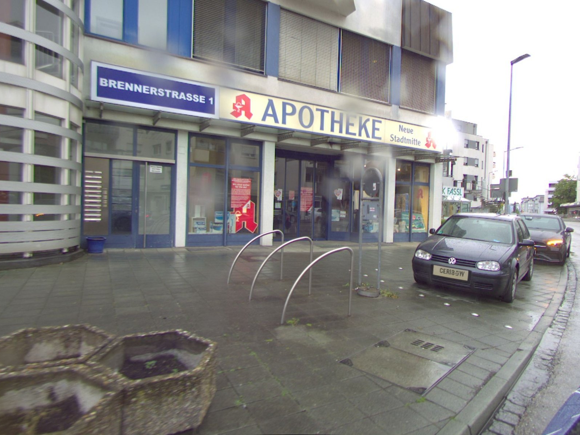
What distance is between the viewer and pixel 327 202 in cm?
1340

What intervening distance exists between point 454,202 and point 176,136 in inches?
1119

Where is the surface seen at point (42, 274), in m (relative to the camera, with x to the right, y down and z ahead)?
(-4.06, 0.90, 5.99)

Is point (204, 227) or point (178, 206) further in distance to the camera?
point (204, 227)

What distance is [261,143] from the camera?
10712 millimetres

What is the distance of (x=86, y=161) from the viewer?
28.3ft

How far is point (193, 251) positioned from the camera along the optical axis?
9068 mm

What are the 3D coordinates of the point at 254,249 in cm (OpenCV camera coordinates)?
(-95, 83, 972)

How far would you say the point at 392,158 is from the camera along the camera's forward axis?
13033 millimetres

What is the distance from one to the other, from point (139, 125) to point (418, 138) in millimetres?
9599

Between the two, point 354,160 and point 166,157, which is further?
point 354,160

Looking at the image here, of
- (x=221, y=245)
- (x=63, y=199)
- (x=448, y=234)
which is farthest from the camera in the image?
(x=221, y=245)

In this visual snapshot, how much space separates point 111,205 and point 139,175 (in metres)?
0.95

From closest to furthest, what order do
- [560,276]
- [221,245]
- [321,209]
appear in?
[560,276], [221,245], [321,209]

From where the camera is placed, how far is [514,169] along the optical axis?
16.3 meters

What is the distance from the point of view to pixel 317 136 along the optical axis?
11387 millimetres

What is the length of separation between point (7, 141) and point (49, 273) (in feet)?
7.74

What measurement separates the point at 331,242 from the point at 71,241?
758cm

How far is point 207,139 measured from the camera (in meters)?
10.7

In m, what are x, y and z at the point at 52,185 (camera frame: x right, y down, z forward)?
(-4.40, -0.57, 6.77)

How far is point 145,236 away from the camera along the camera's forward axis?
9.33 metres

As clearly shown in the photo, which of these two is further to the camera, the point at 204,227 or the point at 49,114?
the point at 204,227

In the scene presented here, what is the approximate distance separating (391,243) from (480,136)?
5795cm
